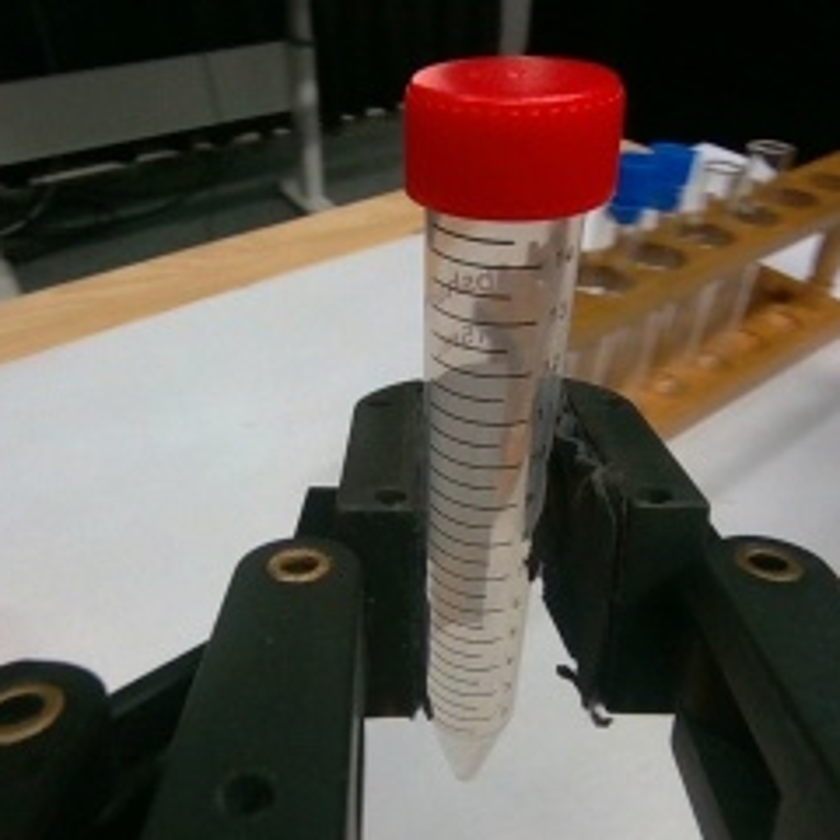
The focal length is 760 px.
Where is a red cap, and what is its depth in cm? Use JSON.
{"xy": [512, 113], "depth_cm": 5.9}
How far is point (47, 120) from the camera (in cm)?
152.6
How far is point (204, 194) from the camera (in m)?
1.987
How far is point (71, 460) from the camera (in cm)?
31.2
